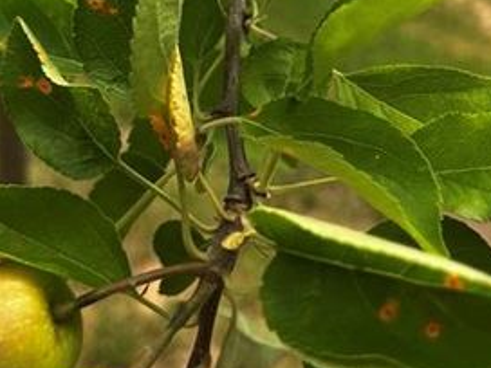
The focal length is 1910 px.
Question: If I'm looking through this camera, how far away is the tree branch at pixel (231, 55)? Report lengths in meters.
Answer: 0.557 m

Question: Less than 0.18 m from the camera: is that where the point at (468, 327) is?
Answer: nope

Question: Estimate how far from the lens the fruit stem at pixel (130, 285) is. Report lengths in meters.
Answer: 0.514 m

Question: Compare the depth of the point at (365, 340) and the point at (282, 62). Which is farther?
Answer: the point at (282, 62)

